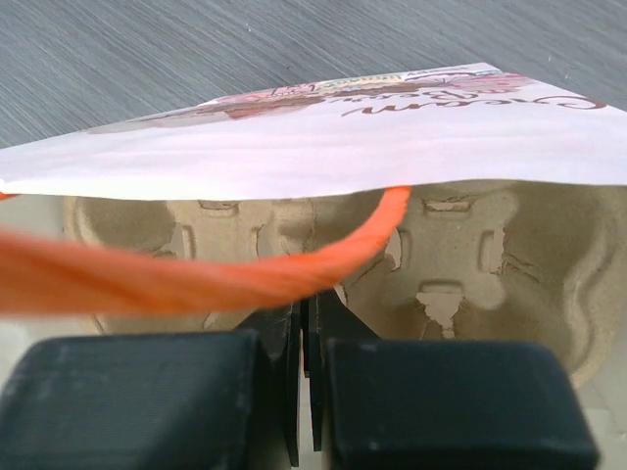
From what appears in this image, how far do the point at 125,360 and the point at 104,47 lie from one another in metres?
0.458

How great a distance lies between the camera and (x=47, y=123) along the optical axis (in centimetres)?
40.0

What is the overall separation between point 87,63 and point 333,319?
0.433 metres

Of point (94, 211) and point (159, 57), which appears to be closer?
point (94, 211)

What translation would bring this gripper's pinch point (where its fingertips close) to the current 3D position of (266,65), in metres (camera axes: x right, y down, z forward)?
(-0.043, -0.180, 0.217)

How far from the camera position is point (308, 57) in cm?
36.0

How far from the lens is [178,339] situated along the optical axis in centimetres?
3.5

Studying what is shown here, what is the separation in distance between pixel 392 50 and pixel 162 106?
0.753 ft

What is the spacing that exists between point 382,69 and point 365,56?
0.77 inches

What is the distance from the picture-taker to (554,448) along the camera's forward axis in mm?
29

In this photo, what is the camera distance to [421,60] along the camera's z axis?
345mm

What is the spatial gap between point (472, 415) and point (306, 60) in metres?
0.376

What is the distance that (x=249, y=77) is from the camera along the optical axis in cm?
36.8

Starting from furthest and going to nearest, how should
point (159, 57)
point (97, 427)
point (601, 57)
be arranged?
1. point (159, 57)
2. point (601, 57)
3. point (97, 427)

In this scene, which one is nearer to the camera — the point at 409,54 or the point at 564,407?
the point at 564,407

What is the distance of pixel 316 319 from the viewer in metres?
0.095

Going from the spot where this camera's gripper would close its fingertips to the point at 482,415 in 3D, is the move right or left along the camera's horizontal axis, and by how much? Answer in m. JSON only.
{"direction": "right", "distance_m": 0.016}

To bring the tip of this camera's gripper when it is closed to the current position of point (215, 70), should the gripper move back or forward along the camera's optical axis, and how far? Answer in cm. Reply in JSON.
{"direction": "forward", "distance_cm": 22.4}

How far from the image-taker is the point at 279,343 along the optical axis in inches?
3.07

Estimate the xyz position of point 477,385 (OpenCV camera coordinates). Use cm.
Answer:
(1.4, 1.3, 3.2)

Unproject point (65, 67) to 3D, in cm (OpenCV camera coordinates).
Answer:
(-26.2, -17.6, 39.8)

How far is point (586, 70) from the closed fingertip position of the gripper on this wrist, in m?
0.334

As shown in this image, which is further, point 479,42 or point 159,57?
point 159,57

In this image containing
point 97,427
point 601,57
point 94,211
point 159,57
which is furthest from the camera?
point 159,57

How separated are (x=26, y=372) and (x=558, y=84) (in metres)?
0.402

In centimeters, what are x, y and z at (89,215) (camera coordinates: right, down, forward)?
(-9.3, -0.8, 15.7)

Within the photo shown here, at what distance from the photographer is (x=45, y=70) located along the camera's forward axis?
0.401 m
